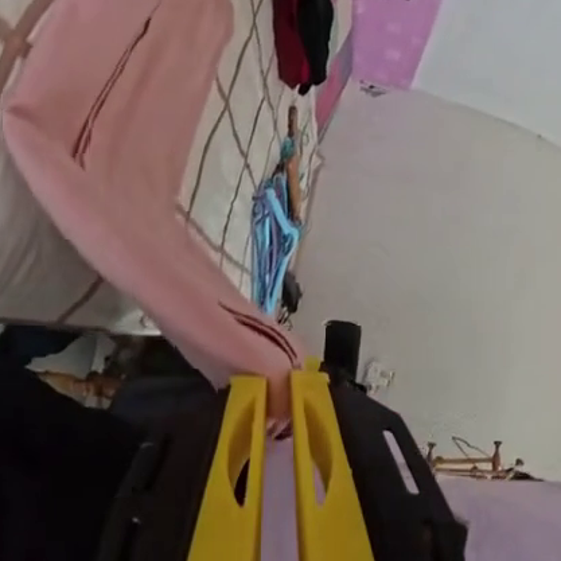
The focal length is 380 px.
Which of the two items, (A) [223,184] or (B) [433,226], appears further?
(B) [433,226]

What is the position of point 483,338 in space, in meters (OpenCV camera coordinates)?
(1.072, 0.254, 1.833)

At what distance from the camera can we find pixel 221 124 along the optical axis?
1.956 feet

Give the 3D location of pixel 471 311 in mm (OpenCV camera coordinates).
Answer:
(1000, 119, 1862)

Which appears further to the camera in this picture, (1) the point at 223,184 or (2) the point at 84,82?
(1) the point at 223,184

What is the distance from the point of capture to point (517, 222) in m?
1.90

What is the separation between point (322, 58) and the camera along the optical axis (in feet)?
2.86

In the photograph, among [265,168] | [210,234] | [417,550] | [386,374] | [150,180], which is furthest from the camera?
[386,374]

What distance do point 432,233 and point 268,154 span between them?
1283mm

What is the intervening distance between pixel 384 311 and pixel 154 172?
5.512ft

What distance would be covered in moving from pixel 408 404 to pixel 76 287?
1827mm

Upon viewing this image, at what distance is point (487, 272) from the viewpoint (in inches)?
74.19

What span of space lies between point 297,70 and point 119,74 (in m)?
0.71

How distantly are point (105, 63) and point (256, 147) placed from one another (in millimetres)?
588

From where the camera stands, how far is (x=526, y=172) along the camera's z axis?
6.292ft

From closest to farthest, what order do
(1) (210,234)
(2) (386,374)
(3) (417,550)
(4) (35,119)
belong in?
(3) (417,550)
(4) (35,119)
(1) (210,234)
(2) (386,374)

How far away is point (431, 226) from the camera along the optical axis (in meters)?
1.95

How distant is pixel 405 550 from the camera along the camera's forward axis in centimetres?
5.9

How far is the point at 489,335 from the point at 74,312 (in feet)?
6.51

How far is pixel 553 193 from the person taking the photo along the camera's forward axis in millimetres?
1885

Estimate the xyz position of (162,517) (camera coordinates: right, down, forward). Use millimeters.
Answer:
(-25, 48, 65)

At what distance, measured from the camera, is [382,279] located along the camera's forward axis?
193.3cm

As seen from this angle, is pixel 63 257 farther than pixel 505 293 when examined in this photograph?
No
